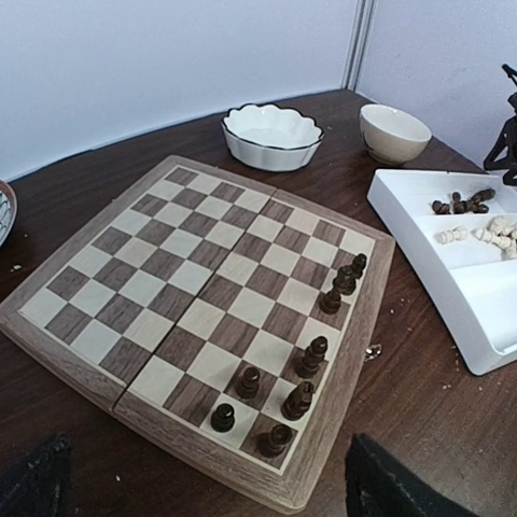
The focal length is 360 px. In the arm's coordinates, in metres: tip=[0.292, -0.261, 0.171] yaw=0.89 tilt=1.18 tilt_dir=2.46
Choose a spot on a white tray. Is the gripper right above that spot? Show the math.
White tray: at (485, 295)
Where the gripper would land: (205, 509)
Gap right in the image ≈ 0.313 m
Gap up in the image ≈ 0.182 m
Image right, in the arm's axes = (cos(yaw), sin(yaw)) = (cos(0.89), sin(0.89)) = (0.629, 0.777)
Image up, in the arm's axes = (-sin(yaw), cos(yaw)) = (-0.777, 0.629)
Move = gap right * image right + gap up * image up = 0.313 * (0.629, 0.777) + 0.182 * (-0.777, 0.629) = (0.055, 0.358) m
Goal = tip + move = (0.292, -0.261) + (0.055, 0.358) = (0.347, 0.097) m
Length of the move = sqrt(0.055^2 + 0.358^2) = 0.362 m
Lined up (within 0.02 m)? 0.362 >= 0.02, so no
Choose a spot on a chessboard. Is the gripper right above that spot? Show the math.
Chessboard: at (177, 311)
Where the gripper would land: (205, 509)
Gap right in the image ≈ -0.024 m
Gap up in the image ≈ 0.146 m
Image right, in the arm's axes = (cos(yaw), sin(yaw)) = (cos(0.89), sin(0.89)) = (0.629, 0.777)
Image up, in the arm's axes = (-sin(yaw), cos(yaw)) = (-0.777, 0.629)
Move = gap right * image right + gap up * image up = -0.024 * (0.629, 0.777) + 0.146 * (-0.777, 0.629) = (-0.129, 0.073) m
Goal = tip + move = (0.292, -0.261) + (-0.129, 0.073) = (0.163, -0.188) m
Length of the move = sqrt((-0.129)^2 + 0.073^2) = 0.148 m
Lined up (within 0.02 m)? 0.148 >= 0.02, so no
